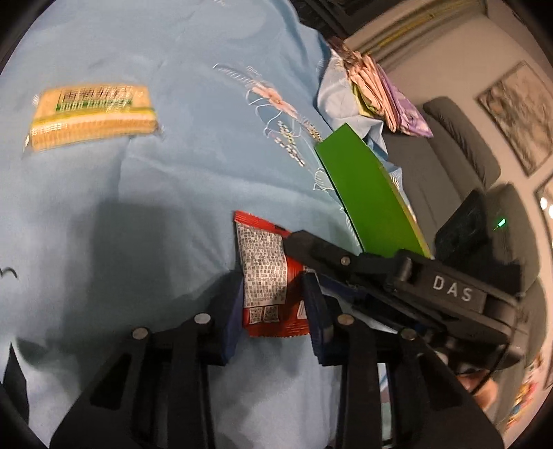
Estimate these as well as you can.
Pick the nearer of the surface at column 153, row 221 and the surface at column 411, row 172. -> The surface at column 153, row 221.
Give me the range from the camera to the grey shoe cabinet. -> Not found.
